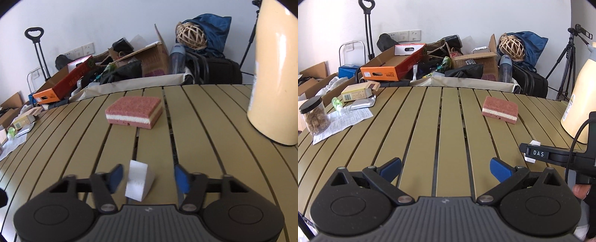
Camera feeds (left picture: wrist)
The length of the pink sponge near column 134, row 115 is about 114 mm.
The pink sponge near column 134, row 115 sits 251 mm from the camera.
